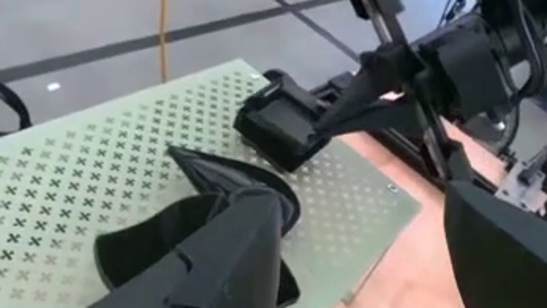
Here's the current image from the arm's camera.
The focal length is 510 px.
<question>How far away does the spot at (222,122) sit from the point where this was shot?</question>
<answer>43.5 centimeters</answer>
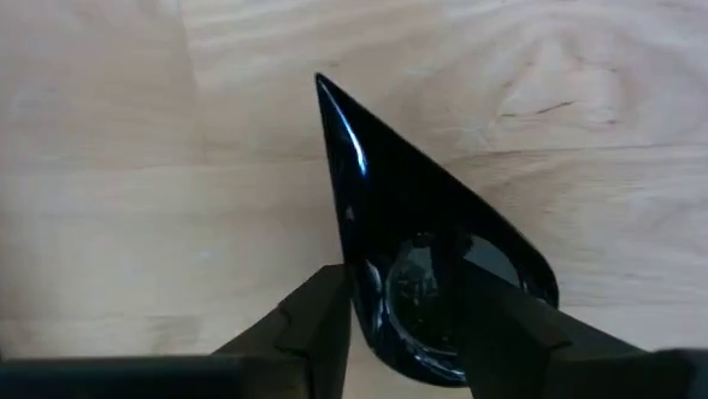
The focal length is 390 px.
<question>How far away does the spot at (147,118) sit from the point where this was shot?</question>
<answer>9.1 centimeters</answer>
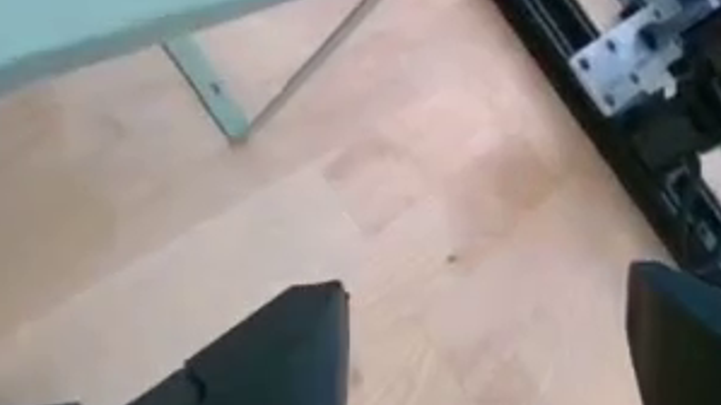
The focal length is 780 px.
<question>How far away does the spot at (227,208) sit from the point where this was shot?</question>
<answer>34.7 centimeters</answer>
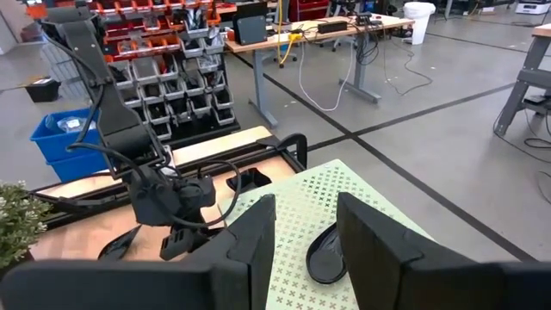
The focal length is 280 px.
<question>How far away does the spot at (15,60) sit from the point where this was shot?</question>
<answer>492.8 centimeters</answer>
